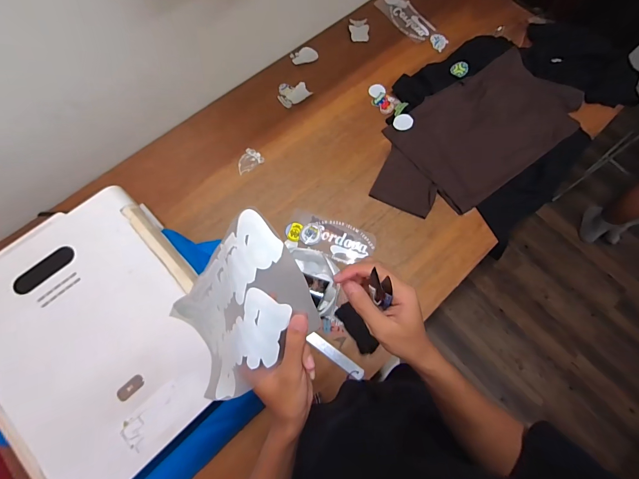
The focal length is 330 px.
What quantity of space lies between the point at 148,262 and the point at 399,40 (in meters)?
1.056

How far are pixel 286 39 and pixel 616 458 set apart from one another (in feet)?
6.988

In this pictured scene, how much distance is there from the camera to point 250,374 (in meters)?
0.337

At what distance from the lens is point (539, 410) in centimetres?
139.7

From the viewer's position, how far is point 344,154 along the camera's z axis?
37.93 inches

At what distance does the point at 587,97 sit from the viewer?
3.409ft

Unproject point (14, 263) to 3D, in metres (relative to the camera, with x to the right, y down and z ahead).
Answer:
(-0.615, 0.048, 0.680)

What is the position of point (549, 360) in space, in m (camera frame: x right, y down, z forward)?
(1.140, 0.599, 1.576)

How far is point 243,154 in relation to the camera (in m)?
0.966

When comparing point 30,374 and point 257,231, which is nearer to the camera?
point 257,231

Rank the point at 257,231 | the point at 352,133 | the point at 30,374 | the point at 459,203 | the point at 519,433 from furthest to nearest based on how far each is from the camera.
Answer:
the point at 352,133 → the point at 459,203 → the point at 30,374 → the point at 519,433 → the point at 257,231

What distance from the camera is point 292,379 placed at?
1.081ft

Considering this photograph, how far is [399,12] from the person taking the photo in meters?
1.161

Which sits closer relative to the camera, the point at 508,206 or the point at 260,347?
the point at 260,347

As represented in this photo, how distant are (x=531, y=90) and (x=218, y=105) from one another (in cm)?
97.7

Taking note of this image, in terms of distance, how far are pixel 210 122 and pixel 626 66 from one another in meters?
1.349

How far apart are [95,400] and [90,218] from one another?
357 mm

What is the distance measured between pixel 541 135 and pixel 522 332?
3.478ft

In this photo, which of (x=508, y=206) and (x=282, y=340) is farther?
(x=508, y=206)

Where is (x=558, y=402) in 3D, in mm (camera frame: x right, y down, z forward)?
(1144, 776, 1520)

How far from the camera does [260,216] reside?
308 mm

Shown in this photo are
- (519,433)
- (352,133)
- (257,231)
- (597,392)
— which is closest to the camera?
(257,231)

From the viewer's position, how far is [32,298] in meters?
0.654
